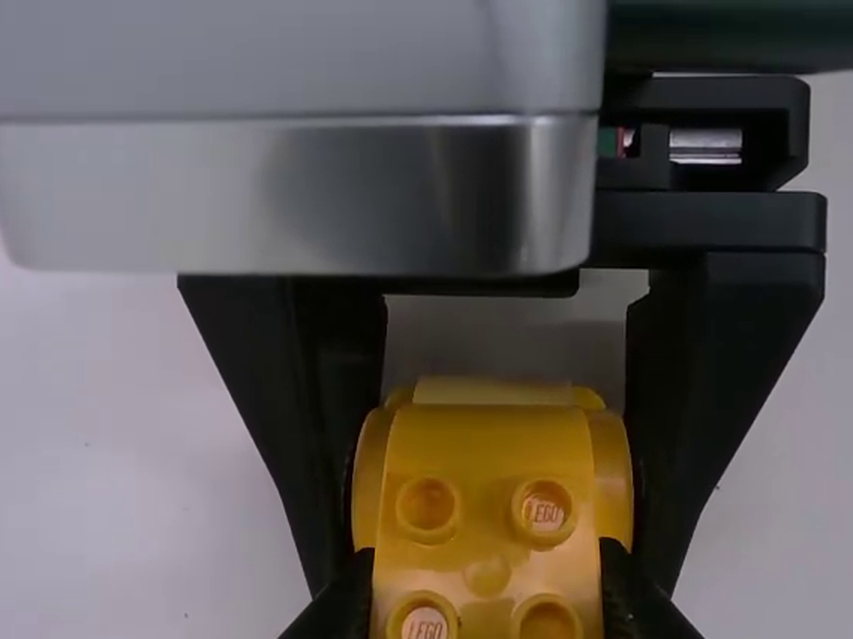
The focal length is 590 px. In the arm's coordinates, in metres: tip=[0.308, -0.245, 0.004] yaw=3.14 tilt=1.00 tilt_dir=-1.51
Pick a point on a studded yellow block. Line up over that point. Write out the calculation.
Studded yellow block: pixel (486, 563)
Spot straight below the gripper: (486, 578)
Offset right in the image ≈ 0.002 m
Offset up in the image ≈ -0.001 m
Image right, in the arm's axes = (cos(yaw), sin(yaw)) = (cos(3.14), sin(3.14)) = (-1.000, 0.002)
Image up, in the arm's axes = (-sin(yaw), cos(yaw)) = (-0.002, -1.000)
Move = offset right × image right + offset up × image up = 0.002 × (-1.000, 0.002) + (-0.001) × (-0.002, -1.000) = (-0.002, 0.001) m
New position = tip + move = (0.308, -0.245) + (-0.002, 0.001) = (0.306, -0.244) m
Length of the move = √((-0.002)² + 0.001²) = 0.002 m
Lined up to begin with (within 0.02 m)? 0.002 < 0.02, so yes
